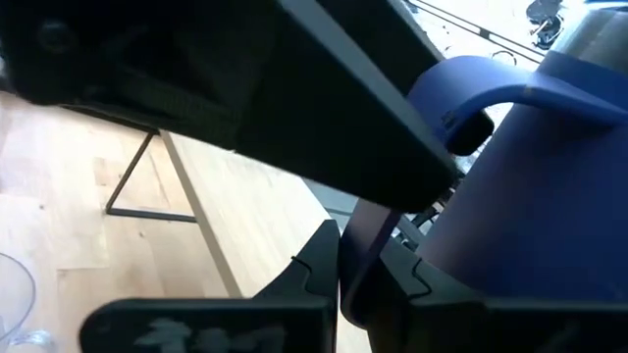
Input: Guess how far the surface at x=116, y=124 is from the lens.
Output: 21.1in.
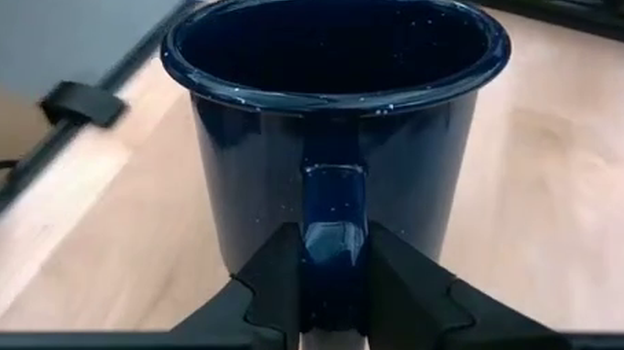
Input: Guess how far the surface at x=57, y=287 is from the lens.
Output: 9.2in.
